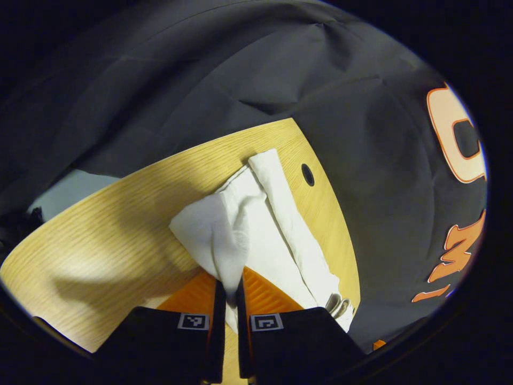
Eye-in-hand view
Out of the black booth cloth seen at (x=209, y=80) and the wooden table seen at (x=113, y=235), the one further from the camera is the black booth cloth.
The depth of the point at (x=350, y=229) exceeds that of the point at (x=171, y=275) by 14 inches.
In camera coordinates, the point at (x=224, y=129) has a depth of 17 inches.
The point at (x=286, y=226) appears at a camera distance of 9 inches.
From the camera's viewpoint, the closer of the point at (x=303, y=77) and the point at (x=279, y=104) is the point at (x=303, y=77).
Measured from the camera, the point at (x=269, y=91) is 15 inches away.
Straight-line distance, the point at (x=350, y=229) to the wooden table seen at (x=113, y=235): 23 inches.
